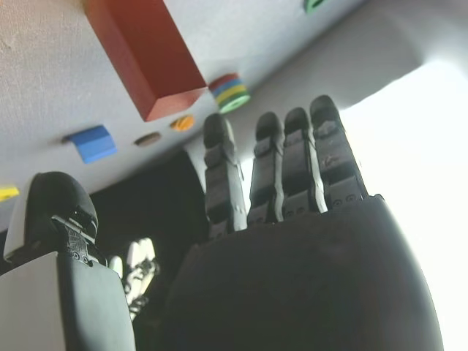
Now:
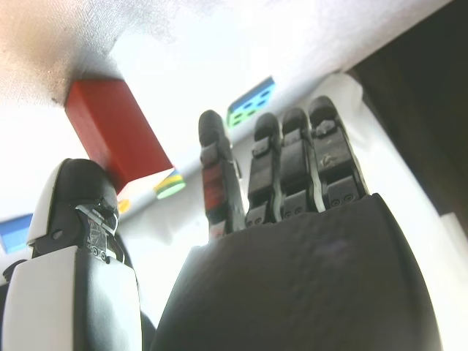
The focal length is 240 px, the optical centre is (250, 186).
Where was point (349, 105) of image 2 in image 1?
out of view
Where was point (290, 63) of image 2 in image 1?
out of view
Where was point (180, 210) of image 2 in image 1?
[243, 128]
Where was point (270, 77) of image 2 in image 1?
out of view
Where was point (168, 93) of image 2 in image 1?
out of view
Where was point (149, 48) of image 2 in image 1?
out of view
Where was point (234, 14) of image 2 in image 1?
out of view
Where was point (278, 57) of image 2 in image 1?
out of view
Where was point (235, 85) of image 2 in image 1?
out of view
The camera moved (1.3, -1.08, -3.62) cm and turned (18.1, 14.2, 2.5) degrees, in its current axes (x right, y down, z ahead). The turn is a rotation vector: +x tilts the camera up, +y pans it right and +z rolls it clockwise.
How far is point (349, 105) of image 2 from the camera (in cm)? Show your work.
Match in image 1: out of view, so can't triangulate
Estimated depth ≈ 34.0 cm
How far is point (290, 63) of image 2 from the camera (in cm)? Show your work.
Match in image 1: out of view, so can't triangulate
Estimated depth ≈ 24.5 cm
